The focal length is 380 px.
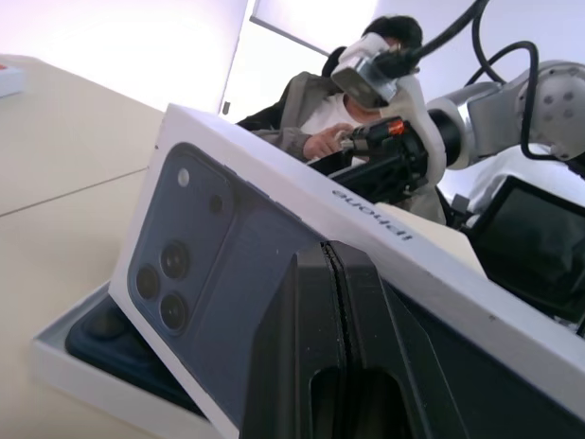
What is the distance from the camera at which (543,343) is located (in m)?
0.091

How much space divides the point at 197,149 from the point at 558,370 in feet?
0.432

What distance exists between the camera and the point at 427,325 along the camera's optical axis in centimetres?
9.8

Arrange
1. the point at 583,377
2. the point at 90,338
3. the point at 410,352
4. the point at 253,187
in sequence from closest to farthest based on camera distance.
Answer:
1. the point at 410,352
2. the point at 583,377
3. the point at 253,187
4. the point at 90,338

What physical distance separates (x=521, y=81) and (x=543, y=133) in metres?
0.045

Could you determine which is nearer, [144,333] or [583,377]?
[583,377]

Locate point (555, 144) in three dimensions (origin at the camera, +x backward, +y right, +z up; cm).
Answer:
(-29.3, 20.9, 6.0)

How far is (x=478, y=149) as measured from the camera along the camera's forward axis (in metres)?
0.291

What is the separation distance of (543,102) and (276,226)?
26.6 cm

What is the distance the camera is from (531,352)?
9.1 centimetres

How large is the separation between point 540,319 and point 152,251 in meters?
0.145

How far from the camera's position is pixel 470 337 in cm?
9.6

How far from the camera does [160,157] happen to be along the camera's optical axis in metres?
0.157

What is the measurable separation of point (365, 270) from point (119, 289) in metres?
0.150

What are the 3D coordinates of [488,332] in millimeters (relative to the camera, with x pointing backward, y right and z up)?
(-94, 50, -29)

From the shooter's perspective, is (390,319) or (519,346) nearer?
(390,319)

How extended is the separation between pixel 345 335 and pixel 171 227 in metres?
0.113

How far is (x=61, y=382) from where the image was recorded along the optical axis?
0.170 metres

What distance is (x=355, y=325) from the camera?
0.063 meters

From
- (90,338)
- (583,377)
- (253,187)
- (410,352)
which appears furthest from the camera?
(90,338)

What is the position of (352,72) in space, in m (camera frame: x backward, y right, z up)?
(-0.234, 0.038, 0.093)

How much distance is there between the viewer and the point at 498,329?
9.4cm

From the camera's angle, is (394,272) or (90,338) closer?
(394,272)
